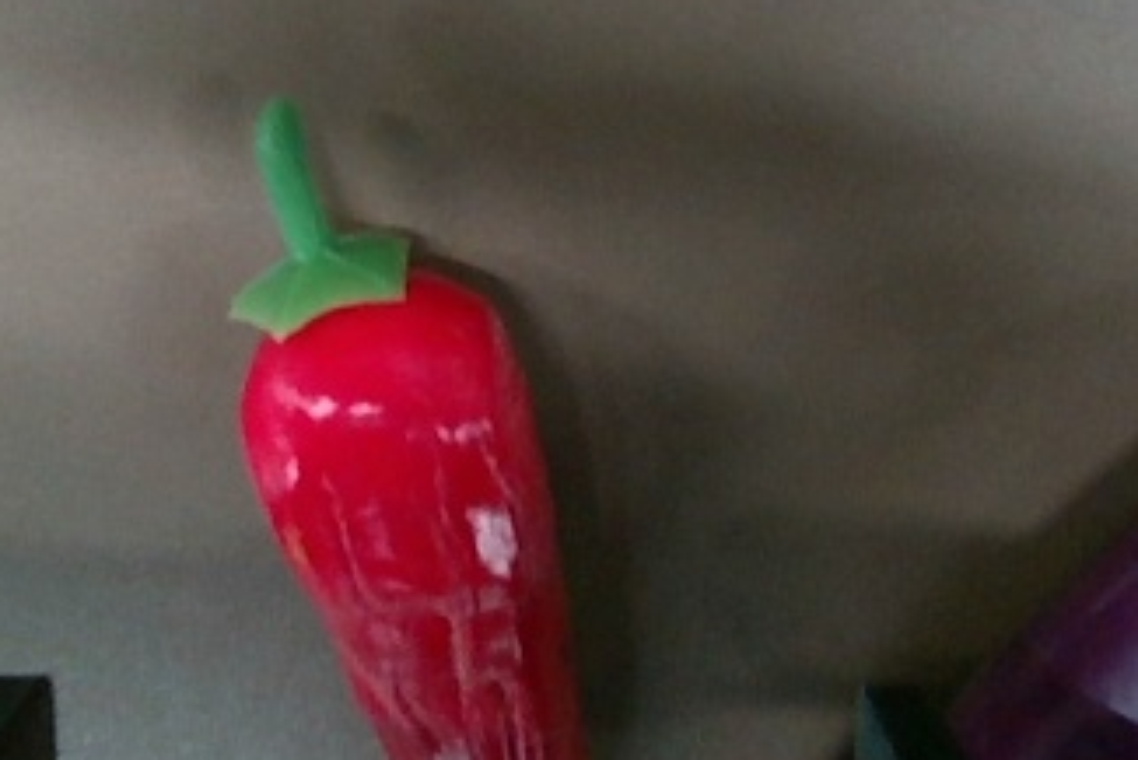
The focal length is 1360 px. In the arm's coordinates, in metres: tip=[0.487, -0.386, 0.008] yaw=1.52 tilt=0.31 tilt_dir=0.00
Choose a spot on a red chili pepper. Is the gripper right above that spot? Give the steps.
Red chili pepper: at (428, 639)
Spot straight below the gripper: (461, 710)
Gap right in the image ≈ -0.002 m
Gap up in the image ≈ 0.019 m
Image right, in the arm's axes = (cos(yaw), sin(yaw)) = (cos(1.52), sin(1.52)) = (0.051, 0.999)
Image up, in the arm's axes = (-sin(yaw), cos(yaw)) = (-0.999, 0.051)
Move = gap right × image right + gap up × image up = -0.002 × (0.051, 0.999) + 0.019 × (-0.999, 0.051) = (-0.019, -0.001) m
Goal = tip + move = (0.487, -0.386) + (-0.019, -0.001) = (0.468, -0.387) m
Length of the move = √((-0.019)² + (-0.001)²) = 0.019 m
Lined up (within 0.02 m)? 0.019 < 0.02, so yes
